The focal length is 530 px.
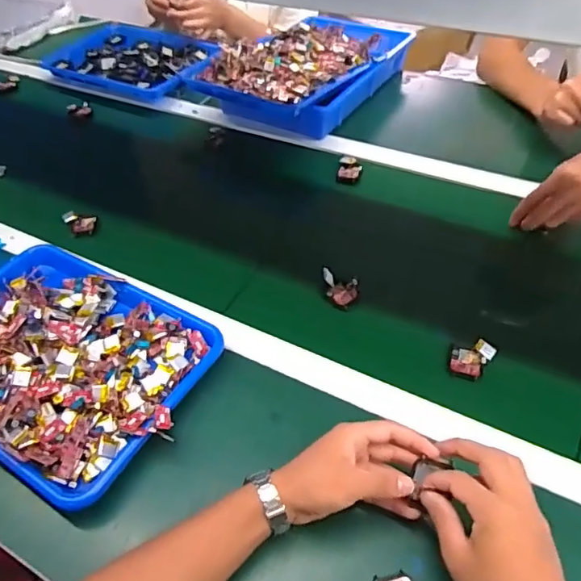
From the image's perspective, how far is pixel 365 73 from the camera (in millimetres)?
917

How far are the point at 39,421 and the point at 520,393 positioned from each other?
498 millimetres

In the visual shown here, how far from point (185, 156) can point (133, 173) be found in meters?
0.123

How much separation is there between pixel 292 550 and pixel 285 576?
2.2 centimetres

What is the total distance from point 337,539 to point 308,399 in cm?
17.0

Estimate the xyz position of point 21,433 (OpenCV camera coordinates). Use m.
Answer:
(-0.265, 0.141, 0.489)

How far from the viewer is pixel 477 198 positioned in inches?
32.02

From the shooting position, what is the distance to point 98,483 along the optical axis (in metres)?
0.473

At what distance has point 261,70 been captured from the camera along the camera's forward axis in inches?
34.71

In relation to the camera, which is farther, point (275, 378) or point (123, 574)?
point (275, 378)

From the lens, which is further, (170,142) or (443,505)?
(170,142)

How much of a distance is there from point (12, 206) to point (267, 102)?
0.433 m

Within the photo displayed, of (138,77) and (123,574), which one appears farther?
(138,77)

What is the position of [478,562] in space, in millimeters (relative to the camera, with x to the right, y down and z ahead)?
(136, 199, 386)

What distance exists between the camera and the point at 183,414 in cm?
54.8

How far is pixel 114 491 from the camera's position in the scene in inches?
19.30

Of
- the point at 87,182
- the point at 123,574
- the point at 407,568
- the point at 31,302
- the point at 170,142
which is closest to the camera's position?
the point at 123,574

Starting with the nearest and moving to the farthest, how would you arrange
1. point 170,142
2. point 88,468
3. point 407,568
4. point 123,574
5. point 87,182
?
point 123,574
point 407,568
point 88,468
point 87,182
point 170,142

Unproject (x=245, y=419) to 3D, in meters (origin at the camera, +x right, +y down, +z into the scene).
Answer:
(-0.051, 0.144, 0.579)

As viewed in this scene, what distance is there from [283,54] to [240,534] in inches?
29.32

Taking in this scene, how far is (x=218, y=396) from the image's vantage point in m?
0.566

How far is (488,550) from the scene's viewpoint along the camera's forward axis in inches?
15.14

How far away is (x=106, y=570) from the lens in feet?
1.290
